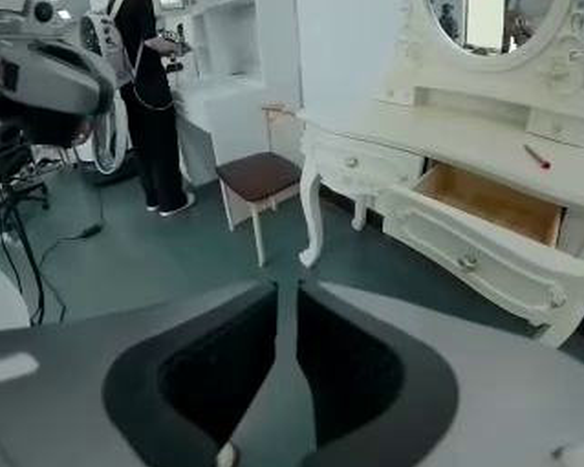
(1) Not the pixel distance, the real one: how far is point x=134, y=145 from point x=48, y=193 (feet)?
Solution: 4.8
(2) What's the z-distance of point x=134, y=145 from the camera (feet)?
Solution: 4.8
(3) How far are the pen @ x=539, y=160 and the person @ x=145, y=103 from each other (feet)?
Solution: 5.3
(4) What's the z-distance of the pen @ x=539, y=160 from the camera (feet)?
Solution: 1.6
